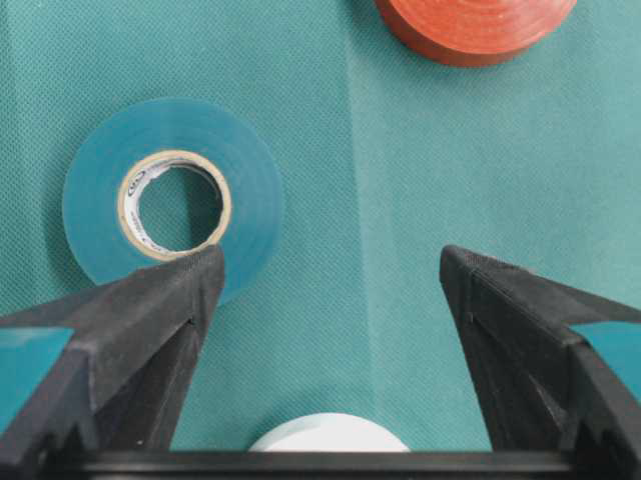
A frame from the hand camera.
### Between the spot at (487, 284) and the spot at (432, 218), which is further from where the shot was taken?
spot at (432, 218)

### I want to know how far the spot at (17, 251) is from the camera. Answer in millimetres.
221

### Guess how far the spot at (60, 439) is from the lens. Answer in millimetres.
87

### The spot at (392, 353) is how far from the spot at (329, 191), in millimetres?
62

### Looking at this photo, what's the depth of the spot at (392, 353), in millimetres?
228

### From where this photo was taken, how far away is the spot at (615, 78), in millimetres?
234

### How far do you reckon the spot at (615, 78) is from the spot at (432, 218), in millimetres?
86

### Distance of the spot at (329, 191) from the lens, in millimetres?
228

